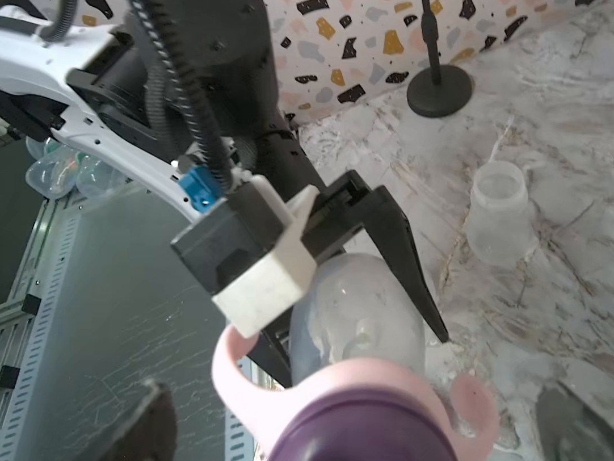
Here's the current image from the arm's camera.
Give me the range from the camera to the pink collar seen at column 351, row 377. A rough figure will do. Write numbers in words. Thirteen centimetres.
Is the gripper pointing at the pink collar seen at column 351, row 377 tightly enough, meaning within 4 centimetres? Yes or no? Yes.
